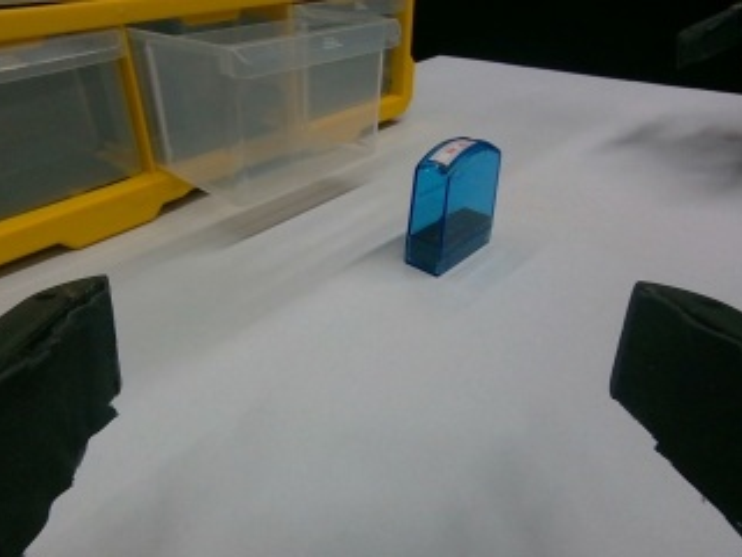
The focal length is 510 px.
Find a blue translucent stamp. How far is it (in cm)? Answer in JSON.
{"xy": [455, 179], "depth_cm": 23.1}
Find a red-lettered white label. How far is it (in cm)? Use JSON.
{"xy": [455, 145], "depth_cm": 24.0}
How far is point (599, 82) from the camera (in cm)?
55.6
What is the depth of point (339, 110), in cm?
29.0
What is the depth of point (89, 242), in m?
0.288
